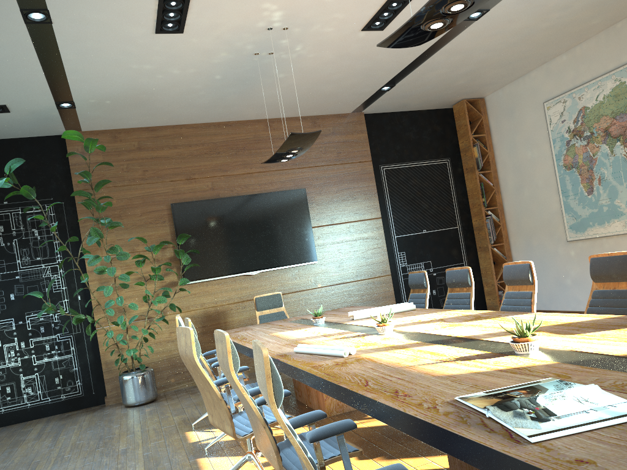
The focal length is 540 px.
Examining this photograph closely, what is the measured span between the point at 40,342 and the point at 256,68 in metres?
4.50

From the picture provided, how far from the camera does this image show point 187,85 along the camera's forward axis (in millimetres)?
6375

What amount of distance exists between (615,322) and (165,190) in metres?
6.19

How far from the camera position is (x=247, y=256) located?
313 inches

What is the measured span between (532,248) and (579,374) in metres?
7.03

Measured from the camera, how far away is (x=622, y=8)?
20.5 feet

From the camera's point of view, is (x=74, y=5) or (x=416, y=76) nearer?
(x=74, y=5)

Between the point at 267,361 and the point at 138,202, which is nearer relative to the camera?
the point at 267,361

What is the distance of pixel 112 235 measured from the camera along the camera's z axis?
24.4ft

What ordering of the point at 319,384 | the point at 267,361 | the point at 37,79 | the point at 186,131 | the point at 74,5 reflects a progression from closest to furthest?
the point at 267,361 < the point at 319,384 < the point at 74,5 < the point at 37,79 < the point at 186,131

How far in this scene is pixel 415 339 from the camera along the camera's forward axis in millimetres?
3528

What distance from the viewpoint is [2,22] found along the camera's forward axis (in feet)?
14.3

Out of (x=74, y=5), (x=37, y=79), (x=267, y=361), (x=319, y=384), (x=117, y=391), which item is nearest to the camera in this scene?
(x=267, y=361)

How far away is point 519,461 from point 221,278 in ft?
21.9

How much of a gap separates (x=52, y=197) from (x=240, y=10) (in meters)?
4.05

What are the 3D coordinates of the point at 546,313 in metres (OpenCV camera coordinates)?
(1.58, 0.36, 3.67)

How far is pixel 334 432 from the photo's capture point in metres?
2.29

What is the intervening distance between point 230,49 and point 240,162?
102 inches

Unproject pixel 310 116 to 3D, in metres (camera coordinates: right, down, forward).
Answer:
(-0.04, -2.24, 8.48)

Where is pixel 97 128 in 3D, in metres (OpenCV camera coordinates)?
(-2.95, -1.79, 7.39)

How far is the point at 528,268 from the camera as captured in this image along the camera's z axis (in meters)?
4.57

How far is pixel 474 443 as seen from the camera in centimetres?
155

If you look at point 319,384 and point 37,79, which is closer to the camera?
point 319,384
